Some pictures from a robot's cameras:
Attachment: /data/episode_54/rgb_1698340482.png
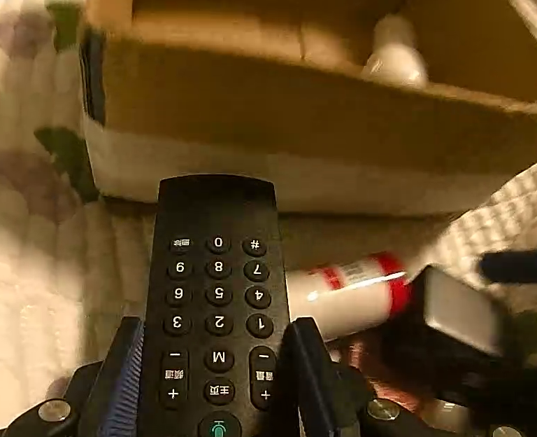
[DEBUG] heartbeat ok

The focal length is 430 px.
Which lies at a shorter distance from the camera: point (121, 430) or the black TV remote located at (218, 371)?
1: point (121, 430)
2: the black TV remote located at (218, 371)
1
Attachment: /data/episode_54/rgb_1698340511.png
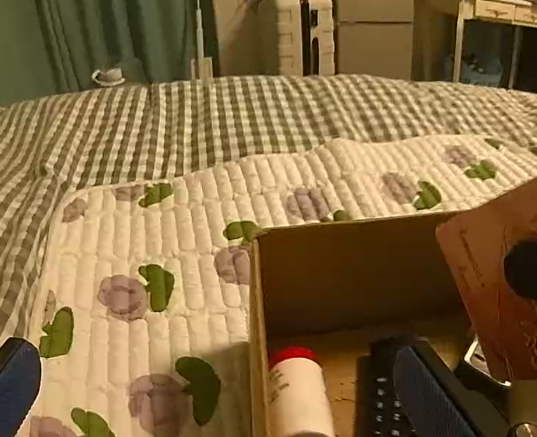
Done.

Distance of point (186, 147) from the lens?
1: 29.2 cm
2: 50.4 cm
2
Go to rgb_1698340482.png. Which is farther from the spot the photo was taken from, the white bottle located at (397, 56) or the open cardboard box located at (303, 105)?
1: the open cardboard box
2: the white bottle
2
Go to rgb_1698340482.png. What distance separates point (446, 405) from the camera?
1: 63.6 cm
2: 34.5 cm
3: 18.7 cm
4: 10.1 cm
3
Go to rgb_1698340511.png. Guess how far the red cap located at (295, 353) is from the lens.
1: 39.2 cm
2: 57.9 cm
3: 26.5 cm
3
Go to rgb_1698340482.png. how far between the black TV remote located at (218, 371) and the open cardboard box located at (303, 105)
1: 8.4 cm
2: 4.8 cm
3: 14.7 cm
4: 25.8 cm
1
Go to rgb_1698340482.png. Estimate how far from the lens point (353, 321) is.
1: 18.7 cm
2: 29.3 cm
1
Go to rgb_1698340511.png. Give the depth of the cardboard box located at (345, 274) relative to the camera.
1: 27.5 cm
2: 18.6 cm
1
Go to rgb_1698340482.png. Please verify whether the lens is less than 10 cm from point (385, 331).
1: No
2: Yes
1
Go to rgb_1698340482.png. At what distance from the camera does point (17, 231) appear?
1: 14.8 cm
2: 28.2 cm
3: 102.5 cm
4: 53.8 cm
1
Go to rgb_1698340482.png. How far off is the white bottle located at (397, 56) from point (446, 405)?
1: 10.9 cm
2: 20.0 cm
2
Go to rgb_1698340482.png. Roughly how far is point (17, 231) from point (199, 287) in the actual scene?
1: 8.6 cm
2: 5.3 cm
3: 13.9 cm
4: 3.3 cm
1
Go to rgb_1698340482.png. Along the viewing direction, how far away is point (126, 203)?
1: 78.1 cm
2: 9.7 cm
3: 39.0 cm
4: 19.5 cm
4
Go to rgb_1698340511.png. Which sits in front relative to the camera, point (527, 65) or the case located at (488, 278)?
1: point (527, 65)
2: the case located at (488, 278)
2
